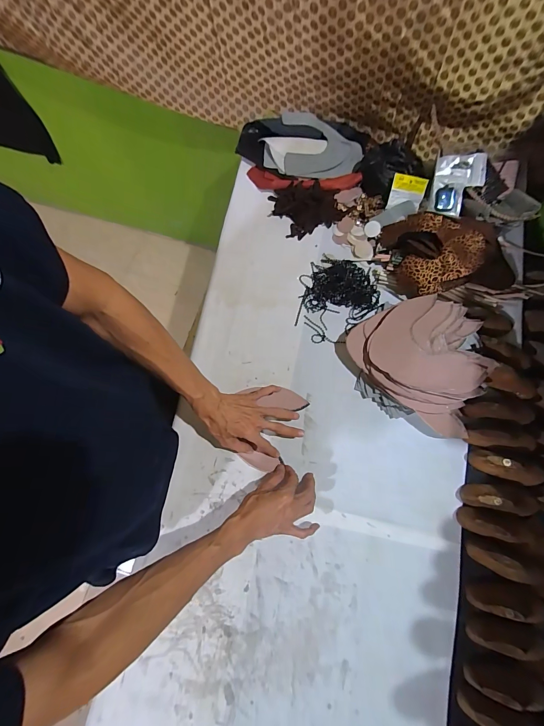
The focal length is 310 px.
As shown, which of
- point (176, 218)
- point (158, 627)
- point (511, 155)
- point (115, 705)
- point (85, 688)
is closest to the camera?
point (85, 688)

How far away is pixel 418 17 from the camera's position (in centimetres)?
55.8

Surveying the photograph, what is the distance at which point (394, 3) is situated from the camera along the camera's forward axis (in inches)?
21.72

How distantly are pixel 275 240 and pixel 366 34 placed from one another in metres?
0.410

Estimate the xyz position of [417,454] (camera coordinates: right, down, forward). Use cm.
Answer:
(28.5, 17.9, 60.8)

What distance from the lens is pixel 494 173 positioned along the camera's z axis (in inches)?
27.52

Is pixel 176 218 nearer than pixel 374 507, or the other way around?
pixel 374 507

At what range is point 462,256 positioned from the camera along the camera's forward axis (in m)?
0.626

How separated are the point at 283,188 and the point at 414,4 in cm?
36.1

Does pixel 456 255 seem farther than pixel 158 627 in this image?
Yes

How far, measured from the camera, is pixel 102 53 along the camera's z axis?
0.790m

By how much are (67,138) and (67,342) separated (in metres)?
1.343

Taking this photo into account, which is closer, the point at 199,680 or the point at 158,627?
the point at 158,627

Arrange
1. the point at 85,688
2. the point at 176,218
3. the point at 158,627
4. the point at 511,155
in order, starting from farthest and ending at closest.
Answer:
the point at 176,218 > the point at 511,155 > the point at 158,627 > the point at 85,688

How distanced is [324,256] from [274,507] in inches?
20.96

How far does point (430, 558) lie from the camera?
56.7 cm

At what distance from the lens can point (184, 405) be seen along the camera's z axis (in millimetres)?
615

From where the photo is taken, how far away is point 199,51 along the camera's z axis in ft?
2.419

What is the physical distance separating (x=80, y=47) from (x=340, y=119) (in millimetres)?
683

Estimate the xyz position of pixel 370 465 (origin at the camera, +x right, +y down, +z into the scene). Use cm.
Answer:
(19.4, 20.0, 60.9)

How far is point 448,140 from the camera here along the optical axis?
76.1 centimetres

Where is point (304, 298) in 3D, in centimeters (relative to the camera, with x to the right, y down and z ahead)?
(7.2, -14.2, 68.5)

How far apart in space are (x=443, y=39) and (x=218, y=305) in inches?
25.61
